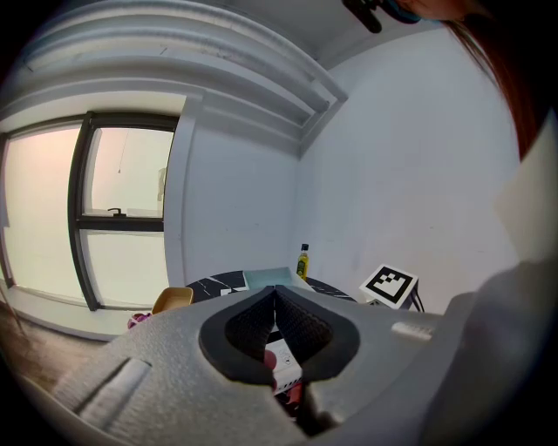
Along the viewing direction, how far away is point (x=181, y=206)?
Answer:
711 mm
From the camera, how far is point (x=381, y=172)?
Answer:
639 mm
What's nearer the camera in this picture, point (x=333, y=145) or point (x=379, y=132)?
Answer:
point (x=379, y=132)
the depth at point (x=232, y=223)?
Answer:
934 mm
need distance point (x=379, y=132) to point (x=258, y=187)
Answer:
939 mm
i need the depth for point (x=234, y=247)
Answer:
959 mm
